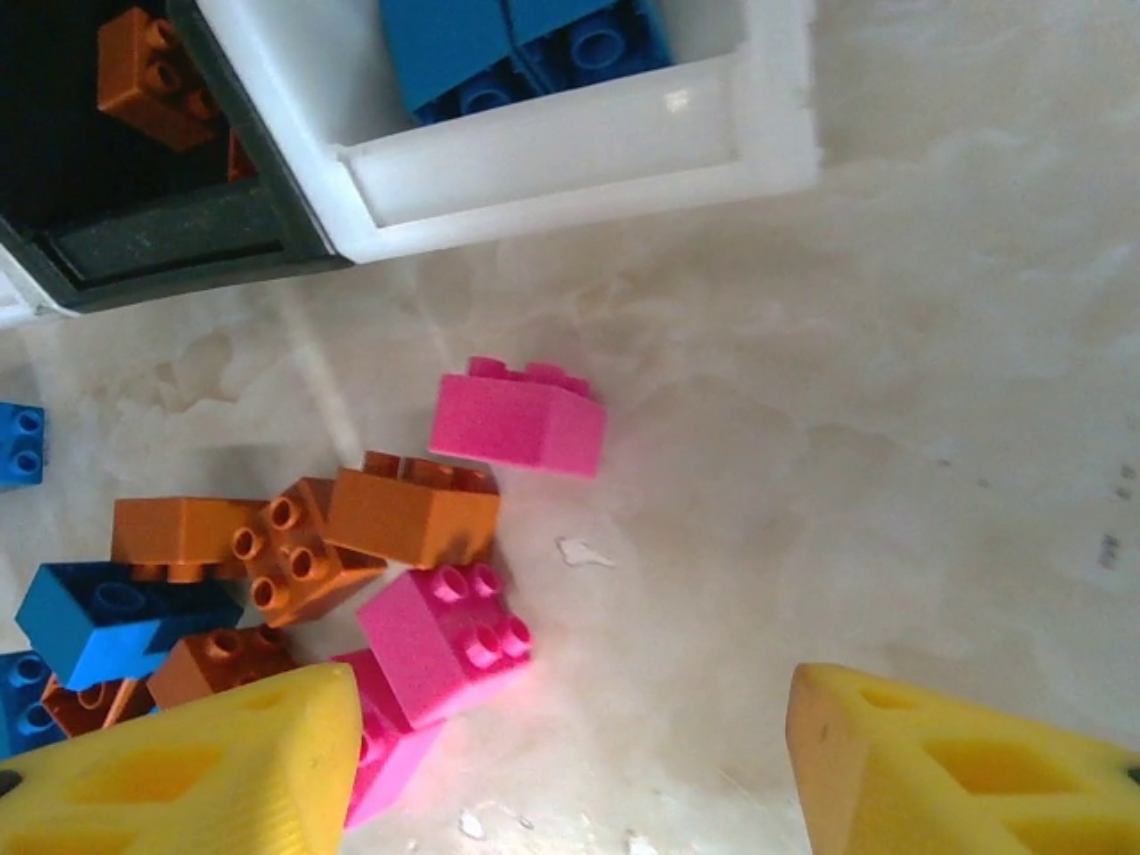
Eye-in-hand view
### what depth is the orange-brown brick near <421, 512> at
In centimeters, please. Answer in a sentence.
Relative to the camera, the orange-brown brick near <421, 512> sits at a depth of 16.5 cm.

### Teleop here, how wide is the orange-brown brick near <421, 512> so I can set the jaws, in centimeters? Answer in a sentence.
A gripper closing on the orange-brown brick near <421, 512> needs an opening of about 2.5 cm.

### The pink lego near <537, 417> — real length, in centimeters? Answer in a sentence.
Tip to tip, the pink lego near <537, 417> measures about 4.2 cm.

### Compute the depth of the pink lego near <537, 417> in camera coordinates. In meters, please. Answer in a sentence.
The distance between the lens and the pink lego near <537, 417> is 0.156 m.

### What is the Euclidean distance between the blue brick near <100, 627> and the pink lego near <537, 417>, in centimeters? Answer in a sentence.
The 3D distance between the blue brick near <100, 627> and the pink lego near <537, 417> comes to 13.3 cm.

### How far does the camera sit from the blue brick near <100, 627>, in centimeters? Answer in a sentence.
Looking through the camera, the blue brick near <100, 627> is about 18.5 cm away.

